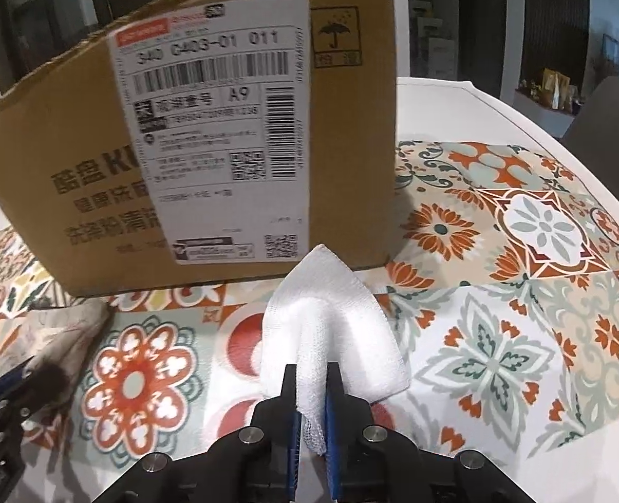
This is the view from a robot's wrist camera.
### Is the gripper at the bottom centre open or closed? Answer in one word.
Closed

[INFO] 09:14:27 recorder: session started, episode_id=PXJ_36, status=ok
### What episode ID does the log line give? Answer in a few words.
PXJ_36

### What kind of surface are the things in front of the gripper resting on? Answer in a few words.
A table with a floral-patterned cover

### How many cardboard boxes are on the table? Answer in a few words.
One

### Tell me the distance between the spot at column 68, row 336 and the white gauze cloth at column 331, row 325.
About 15.0 cm apart.

